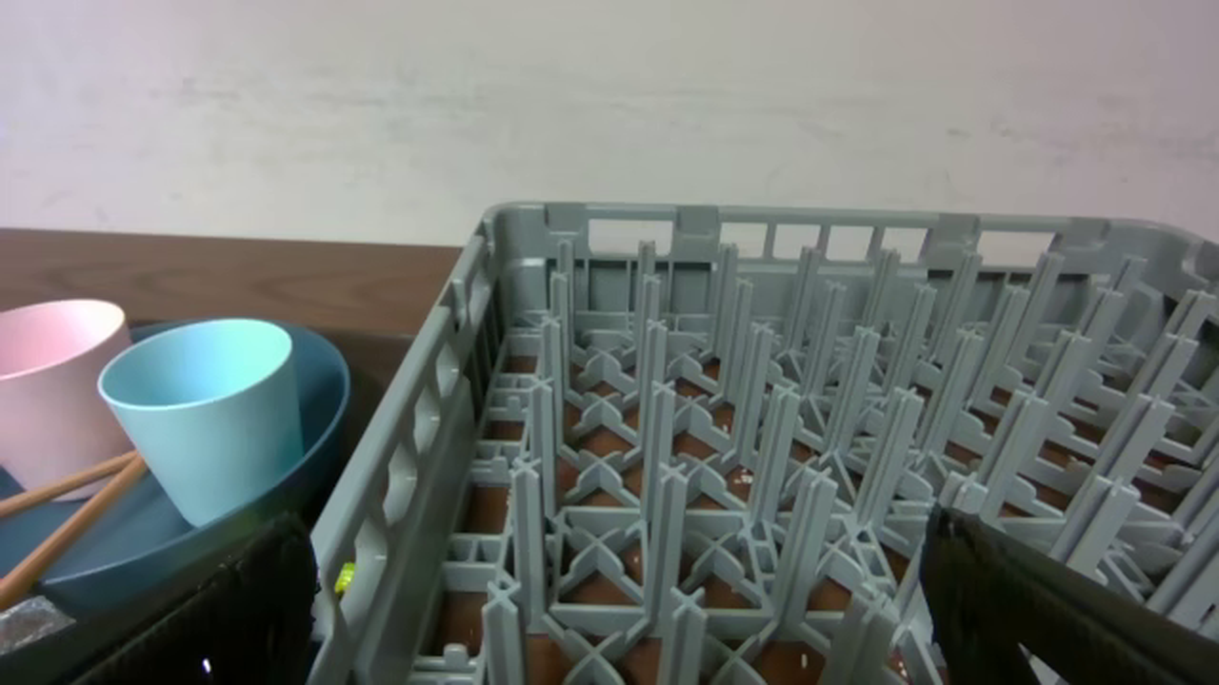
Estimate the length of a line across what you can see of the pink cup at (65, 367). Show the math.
Actual span ≈ 8.8 cm
Endpoints: (65, 301), (65, 476)
Span in the image = 476 − 301 = 175 px
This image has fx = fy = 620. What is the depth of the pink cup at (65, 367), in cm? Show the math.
Depth = focal length × actual span / span in the image = 620 × 8.8 / 175 = 31.2 cm
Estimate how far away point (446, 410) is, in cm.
28.9
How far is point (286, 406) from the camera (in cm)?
28.1
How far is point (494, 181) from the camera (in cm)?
57.5
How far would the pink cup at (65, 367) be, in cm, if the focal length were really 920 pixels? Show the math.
Depth = focal length × actual span / span in the image = 920 × 8.8 / 175 = 46.3 cm
